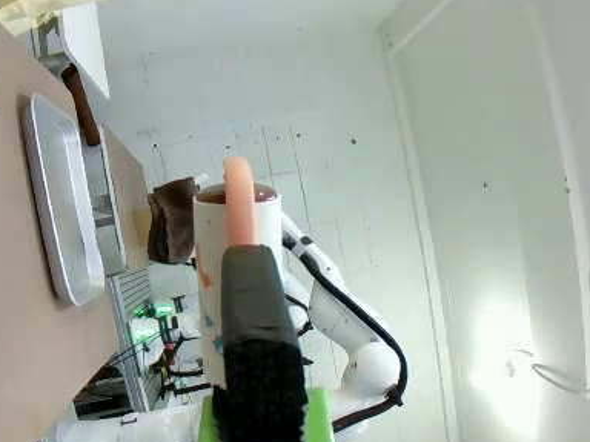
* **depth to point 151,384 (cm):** 231
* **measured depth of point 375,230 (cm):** 448
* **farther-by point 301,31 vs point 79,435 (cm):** 346
